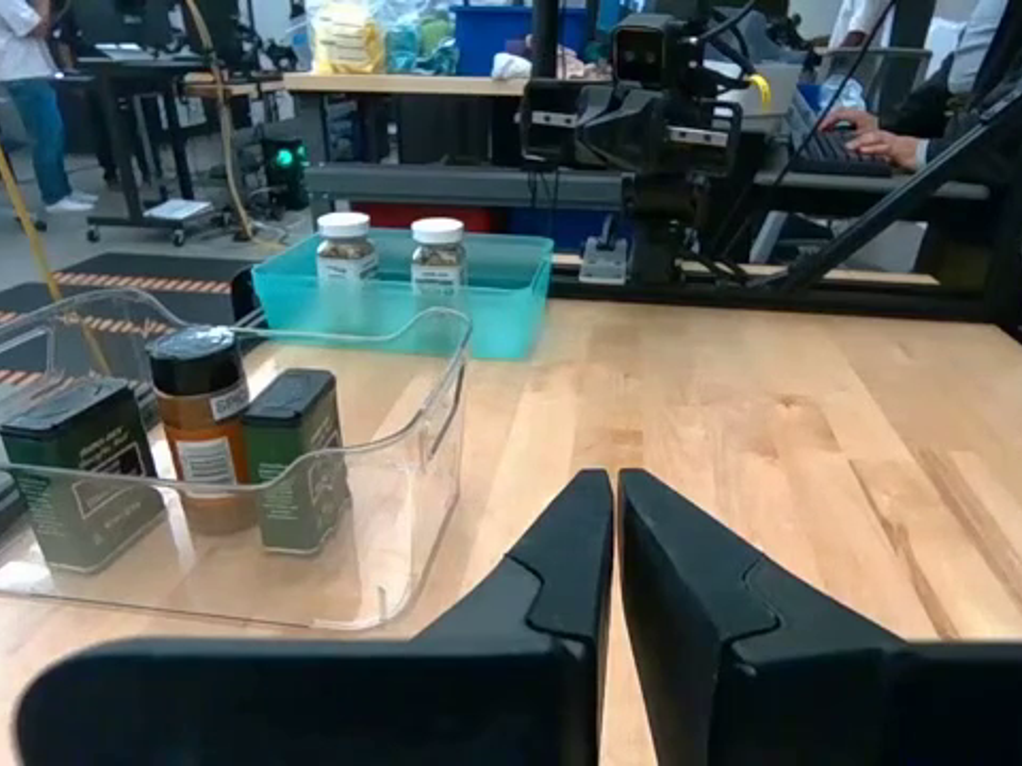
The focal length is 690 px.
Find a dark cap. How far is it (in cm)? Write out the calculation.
Pixel: (192, 354)
Edge pixels: (153, 369), (236, 353)
Span in the image = √((236 - 153)² + (369 - 353)²) = 85 px
Real span ≈ 4.1 cm
Distance = focal length × real span / span in the image = 690 × 4.1 / 85 = 33.3 cm
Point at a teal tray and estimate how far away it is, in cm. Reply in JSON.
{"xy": [363, 309], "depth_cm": 61.0}
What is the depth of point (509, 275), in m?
0.752
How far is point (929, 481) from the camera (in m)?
0.451
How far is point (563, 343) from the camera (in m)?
0.654
